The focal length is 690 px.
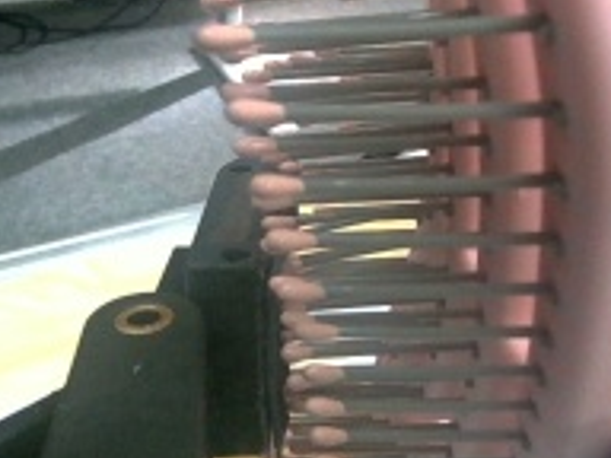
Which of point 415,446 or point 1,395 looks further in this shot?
point 1,395

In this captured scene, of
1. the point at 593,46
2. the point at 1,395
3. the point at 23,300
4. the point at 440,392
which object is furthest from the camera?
the point at 23,300

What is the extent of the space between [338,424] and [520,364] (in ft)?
0.075

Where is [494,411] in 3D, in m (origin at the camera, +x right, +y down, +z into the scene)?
(0.019, 0.018, 0.070)

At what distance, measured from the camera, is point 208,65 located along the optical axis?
1787mm

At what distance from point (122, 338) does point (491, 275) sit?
3.7 cm

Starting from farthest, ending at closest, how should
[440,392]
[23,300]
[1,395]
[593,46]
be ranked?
1. [23,300]
2. [1,395]
3. [440,392]
4. [593,46]

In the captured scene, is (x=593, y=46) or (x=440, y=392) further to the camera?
(x=440, y=392)

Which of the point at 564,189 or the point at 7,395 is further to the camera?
the point at 7,395

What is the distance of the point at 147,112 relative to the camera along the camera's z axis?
1600 millimetres

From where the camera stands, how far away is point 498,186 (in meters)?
0.057

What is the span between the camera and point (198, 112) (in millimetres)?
1622

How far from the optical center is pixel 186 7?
6.602 feet

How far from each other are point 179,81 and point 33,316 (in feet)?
4.672

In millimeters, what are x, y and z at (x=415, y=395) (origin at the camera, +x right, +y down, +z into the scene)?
(12, 17, 73)

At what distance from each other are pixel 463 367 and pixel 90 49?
73.66 inches

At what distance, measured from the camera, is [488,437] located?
72 millimetres

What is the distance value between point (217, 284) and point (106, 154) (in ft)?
4.789

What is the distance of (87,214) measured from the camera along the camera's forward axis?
132.9cm

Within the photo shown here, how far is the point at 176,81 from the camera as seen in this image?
1.714 metres

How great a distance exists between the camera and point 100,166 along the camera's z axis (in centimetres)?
144.0

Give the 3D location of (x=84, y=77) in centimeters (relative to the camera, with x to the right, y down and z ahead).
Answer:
(-53.9, -37.1, 167.6)

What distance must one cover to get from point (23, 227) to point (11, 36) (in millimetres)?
750
